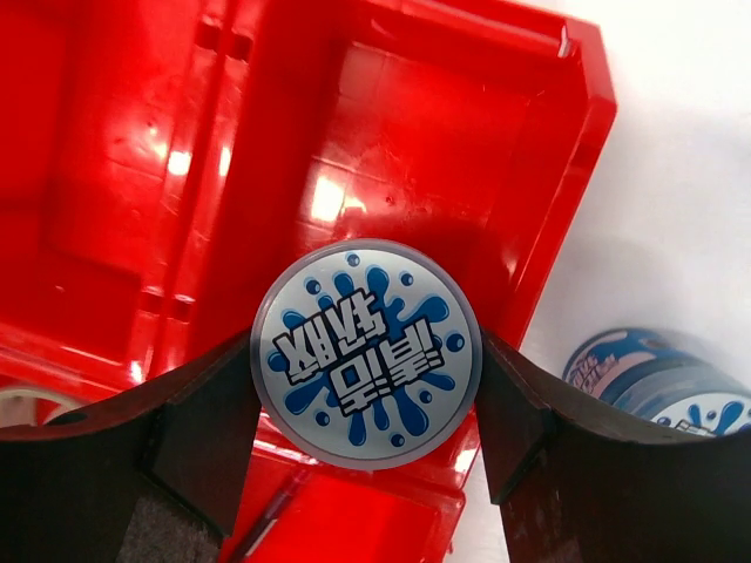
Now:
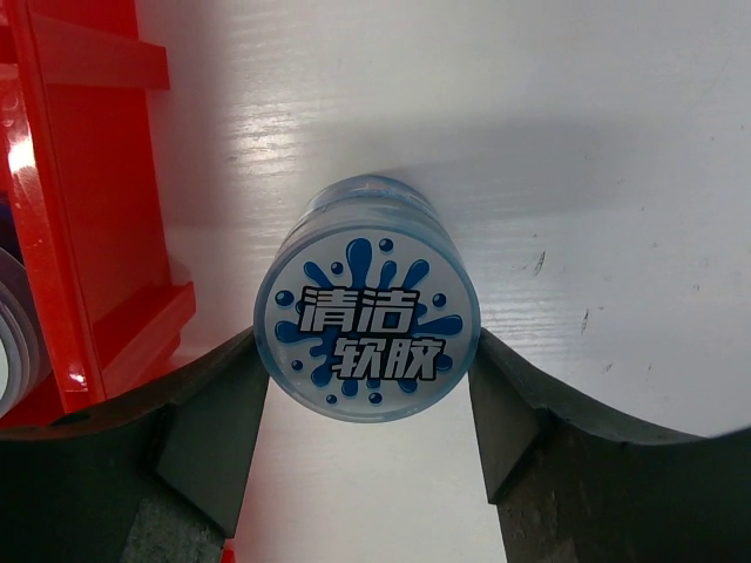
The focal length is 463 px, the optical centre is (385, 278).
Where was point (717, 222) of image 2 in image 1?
out of view
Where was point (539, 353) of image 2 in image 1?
hidden
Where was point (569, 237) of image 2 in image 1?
out of view
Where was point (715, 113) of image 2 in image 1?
out of view
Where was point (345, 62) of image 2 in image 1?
[664, 241]
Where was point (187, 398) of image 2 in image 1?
on the gripper
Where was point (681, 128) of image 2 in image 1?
out of view
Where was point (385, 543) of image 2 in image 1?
out of view
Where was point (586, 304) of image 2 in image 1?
out of view
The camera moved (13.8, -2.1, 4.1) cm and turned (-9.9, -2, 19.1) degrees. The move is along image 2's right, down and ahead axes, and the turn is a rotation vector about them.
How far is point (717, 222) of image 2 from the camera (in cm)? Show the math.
In image 1: out of view, so can't triangulate
Estimated depth ≈ 19.0 cm
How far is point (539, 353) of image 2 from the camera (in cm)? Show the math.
In image 1: hidden, so can't triangulate
Estimated depth ≈ 21.2 cm
